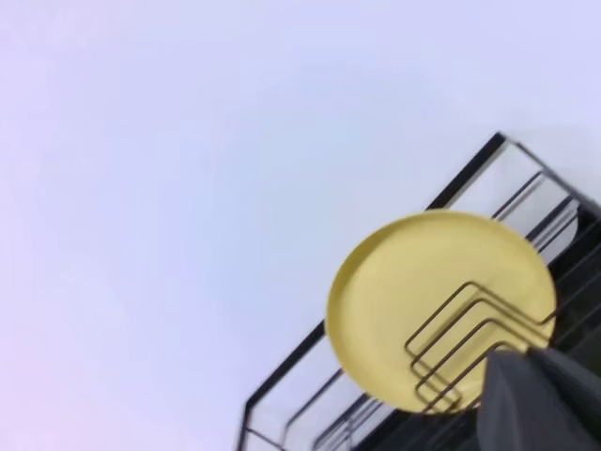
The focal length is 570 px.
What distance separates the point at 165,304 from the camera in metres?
0.612

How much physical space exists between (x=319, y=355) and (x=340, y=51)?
0.325 m

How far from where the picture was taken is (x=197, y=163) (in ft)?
1.816

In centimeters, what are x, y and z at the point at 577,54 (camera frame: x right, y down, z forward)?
(25.4, -16.6, 51.1)

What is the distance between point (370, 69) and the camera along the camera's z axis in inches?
20.58

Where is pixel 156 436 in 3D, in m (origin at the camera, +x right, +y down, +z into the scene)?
(-0.158, 0.229, 0.679)

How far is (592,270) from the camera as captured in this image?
20.69 inches

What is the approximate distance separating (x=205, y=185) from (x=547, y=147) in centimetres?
33.1

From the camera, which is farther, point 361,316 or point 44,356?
point 44,356

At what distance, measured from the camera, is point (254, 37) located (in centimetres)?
51.8

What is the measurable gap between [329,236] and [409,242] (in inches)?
4.43

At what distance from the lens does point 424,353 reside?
51.0cm

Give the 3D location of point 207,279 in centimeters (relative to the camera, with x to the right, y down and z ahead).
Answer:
(-8.8, 3.9, 60.2)

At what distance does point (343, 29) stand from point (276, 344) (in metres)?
0.333

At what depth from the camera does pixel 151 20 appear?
0.517m

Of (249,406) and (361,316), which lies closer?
(361,316)

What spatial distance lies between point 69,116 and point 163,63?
10.5 centimetres

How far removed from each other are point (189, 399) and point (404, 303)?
29.5cm

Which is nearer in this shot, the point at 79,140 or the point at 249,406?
the point at 79,140

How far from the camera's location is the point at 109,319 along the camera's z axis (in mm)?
617

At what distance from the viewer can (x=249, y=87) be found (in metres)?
0.534
